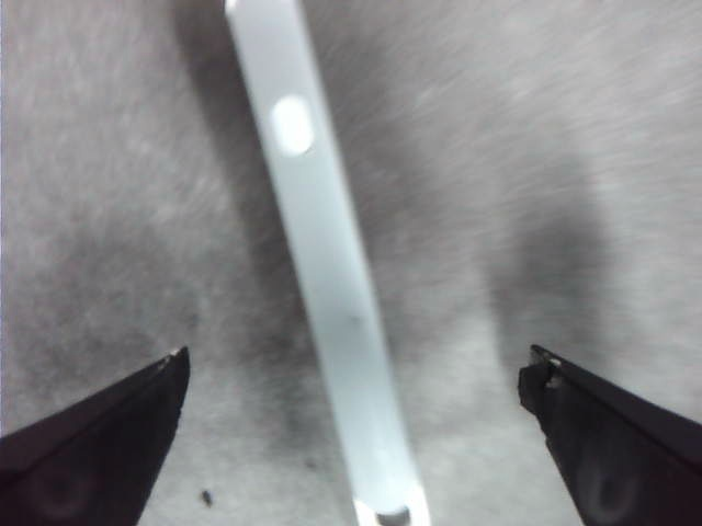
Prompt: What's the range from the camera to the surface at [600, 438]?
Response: 10.1 cm.

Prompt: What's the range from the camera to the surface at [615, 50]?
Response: 16.3 cm.

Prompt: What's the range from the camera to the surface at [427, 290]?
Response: 15.3 cm.

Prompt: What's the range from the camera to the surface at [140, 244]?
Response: 15.0 cm.

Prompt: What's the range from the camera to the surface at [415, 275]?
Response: 15.4 cm.

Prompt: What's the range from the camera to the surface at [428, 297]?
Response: 15.3 cm.

